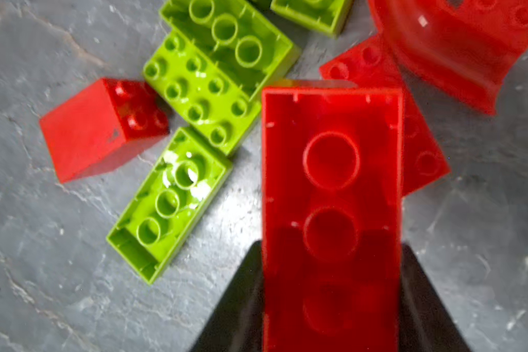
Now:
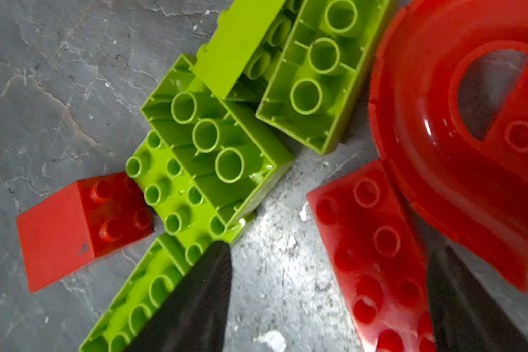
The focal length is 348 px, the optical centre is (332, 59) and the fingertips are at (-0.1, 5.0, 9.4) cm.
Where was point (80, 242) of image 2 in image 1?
[110, 130]
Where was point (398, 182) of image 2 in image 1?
[393, 49]
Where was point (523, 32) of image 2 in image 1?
out of view
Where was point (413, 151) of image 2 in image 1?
[403, 23]
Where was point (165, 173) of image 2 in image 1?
[183, 73]
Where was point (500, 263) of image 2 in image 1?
[474, 101]
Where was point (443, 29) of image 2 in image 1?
out of view
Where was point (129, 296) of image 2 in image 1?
[152, 189]
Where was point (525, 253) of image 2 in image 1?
[492, 90]
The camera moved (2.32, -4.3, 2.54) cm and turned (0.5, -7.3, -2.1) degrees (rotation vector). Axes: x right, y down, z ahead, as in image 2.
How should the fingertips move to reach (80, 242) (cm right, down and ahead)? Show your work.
Match in image 1: (110, 130)
Lens distortion: small
Without the rotation = (110, 130) rotated by (-0.5, 7.3, 2.1) degrees = (165, 121)
Disparity in y = 121 - 242 = -121 px
Pixels from centre = 121 - 59 = 62 px
Depth = (focal length * move down - pixels from centre * move ahead) / disparity = (348 * (-4.3) - 62 * 2.54) / (-121) = (-1496.4 - 157.48) / (-121) = -1653.88 / (-121) = 13.7 cm
Right of the camera: about -9.9 cm
Down from the camera: about 6.7 cm
Offset = (right, down, depth) - fingertips = (-9.9, 6.7, 13.7) - (-0.1, 5.0, 9.4) = (-9.8, 1.7, 4.3) cm
Between the fingers? no
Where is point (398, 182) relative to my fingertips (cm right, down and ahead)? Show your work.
Match in image 1: (393, 49)
Lens distortion: small
Without the rotation = (393, 49) rotated by (-0.5, 7.3, 2.1) degrees = (440, 55)
Disparity in y = 55 - 182 = -127 px
Pixels from centre = 55 - 59 = -4 px
Depth = (focal length * move down - pixels from centre * move ahead) / disparity = (348 * (-4.3) - (-4) * 2.54) / (-127) = (-1496.4 - (-10.16)) / (-127) = -1486.24 / (-127) = 11.7 cm
Right of the camera: about 2.2 cm
Down from the camera: about 3.9 cm
Offset = (right, down, depth) - fingertips = (2.2, 3.9, 11.7) - (-0.1, 5.0, 9.4) = (2.3, -1.1, 2.3) cm
Between the fingers? no
